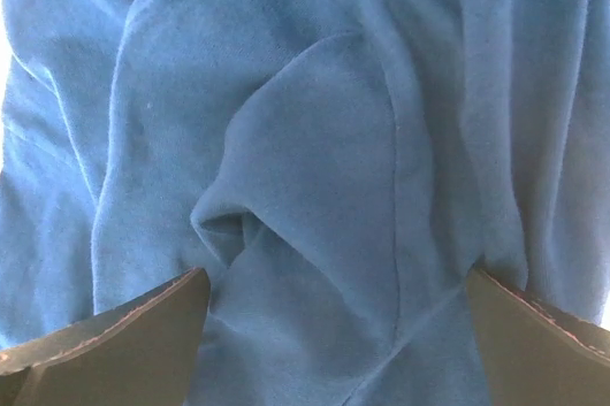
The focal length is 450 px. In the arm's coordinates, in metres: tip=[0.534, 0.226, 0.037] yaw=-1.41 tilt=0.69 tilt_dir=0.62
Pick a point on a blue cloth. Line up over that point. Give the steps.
Blue cloth: pixel (328, 129)
Spot straight below the gripper: (334, 286)
Error right in the picture ≈ 0.002 m
Error up in the picture ≈ 0.052 m
Picture right, in the arm's axes = (cos(yaw), sin(yaw)) = (cos(-1.41), sin(-1.41)) = (0.160, -0.987)
Picture up, in the arm's axes = (-sin(yaw), cos(yaw)) = (0.987, 0.160)
Move = error right · picture right + error up · picture up = 0.002 · (0.160, -0.987) + 0.052 · (0.987, 0.160) = (0.052, 0.006) m
Goal = tip + move = (0.534, 0.226) + (0.052, 0.006) = (0.586, 0.232) m
Length of the move = √(0.052² + 0.006²) = 0.052 m
Lined up before moving (within 0.02 m)? 0.052 ≥ 0.02, so no
